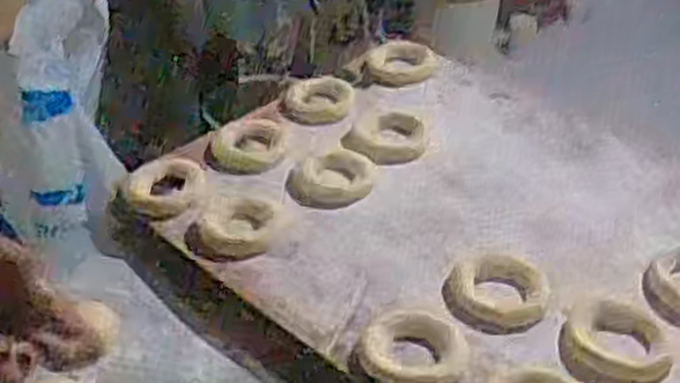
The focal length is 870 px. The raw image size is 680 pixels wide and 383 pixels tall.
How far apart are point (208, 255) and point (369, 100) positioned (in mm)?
275

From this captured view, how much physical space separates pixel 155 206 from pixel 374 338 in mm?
231

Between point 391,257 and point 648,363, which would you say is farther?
point 391,257

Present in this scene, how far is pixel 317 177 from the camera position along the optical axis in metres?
0.810

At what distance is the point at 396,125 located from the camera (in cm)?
87.9

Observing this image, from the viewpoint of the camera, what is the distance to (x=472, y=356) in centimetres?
64.9

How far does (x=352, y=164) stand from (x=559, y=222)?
19.7 centimetres

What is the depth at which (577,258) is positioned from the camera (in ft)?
2.474

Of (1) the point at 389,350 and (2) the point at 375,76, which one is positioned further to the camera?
(2) the point at 375,76

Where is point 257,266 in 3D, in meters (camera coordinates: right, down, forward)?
(-0.068, 0.062, 0.720)

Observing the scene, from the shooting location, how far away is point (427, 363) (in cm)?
64.4

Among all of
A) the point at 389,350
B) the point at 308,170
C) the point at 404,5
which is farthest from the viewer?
the point at 404,5

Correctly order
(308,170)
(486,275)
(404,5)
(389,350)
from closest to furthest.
(389,350) → (486,275) → (308,170) → (404,5)

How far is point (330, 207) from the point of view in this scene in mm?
787

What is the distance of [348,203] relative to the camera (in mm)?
792

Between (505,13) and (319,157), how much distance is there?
0.287 metres

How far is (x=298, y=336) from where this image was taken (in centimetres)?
66.4

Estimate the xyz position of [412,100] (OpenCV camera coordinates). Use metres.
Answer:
(0.077, -0.097, 0.929)

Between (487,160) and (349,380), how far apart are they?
0.305 meters

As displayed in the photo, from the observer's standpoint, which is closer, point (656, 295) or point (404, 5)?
point (656, 295)

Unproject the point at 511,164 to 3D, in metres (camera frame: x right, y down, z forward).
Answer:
(0.165, -0.026, 0.840)

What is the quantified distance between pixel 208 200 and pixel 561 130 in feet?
1.205

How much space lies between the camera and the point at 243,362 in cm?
66.9
